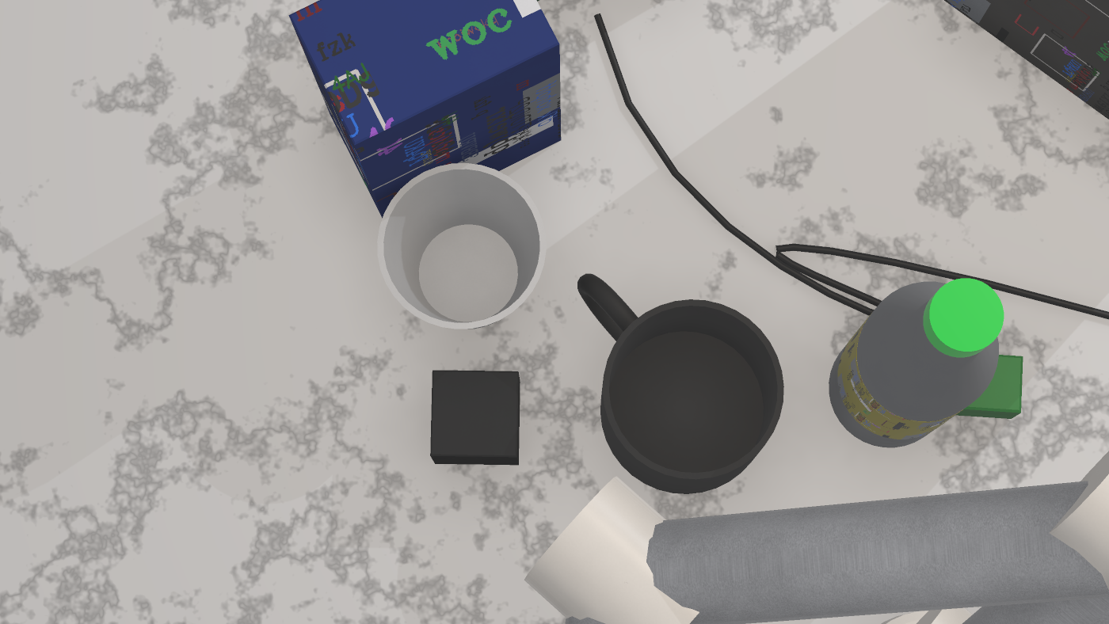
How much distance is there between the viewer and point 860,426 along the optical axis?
1.123 meters

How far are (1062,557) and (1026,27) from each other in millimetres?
352

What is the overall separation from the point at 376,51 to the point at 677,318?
0.213 meters

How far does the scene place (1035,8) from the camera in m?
1.120

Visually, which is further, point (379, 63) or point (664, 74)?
point (664, 74)

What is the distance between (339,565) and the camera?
1149 mm

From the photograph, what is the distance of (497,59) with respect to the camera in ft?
3.292

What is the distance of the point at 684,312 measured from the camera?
110.3cm

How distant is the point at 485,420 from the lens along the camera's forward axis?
1.118m

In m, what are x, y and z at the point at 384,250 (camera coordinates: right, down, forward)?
(-0.080, -0.029, 1.097)

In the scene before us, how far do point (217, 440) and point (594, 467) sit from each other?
189 millimetres

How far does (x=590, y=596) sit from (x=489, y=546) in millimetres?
195

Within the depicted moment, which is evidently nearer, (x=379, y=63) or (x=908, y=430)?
(x=379, y=63)

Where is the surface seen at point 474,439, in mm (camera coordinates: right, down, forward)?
(-39, 61, 1117)

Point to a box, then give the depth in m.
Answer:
(433, 83), 1.002 m

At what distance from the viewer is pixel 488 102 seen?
1.040 m

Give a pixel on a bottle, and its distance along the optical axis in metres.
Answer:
[917,361], 0.986 metres

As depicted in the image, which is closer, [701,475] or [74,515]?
[701,475]

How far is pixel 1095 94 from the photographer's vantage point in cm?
116.5
